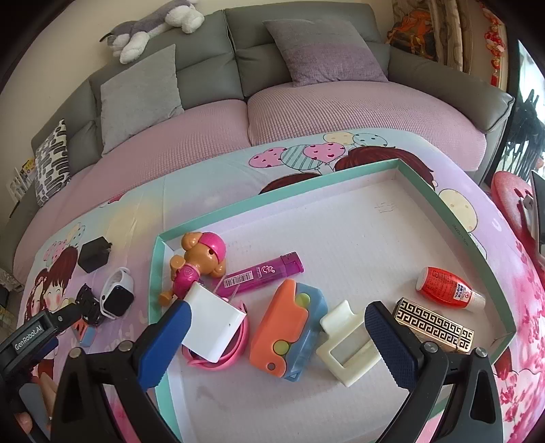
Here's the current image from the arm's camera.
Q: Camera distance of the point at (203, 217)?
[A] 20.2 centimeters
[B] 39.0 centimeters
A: [A]
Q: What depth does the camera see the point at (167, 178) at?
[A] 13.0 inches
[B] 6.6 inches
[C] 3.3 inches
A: [A]
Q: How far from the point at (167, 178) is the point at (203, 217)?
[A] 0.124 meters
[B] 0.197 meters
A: [B]
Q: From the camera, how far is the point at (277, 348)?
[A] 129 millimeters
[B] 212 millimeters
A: [A]
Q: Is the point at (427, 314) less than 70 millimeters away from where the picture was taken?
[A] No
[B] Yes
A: [A]
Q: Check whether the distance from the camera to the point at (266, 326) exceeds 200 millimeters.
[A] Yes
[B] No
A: [B]
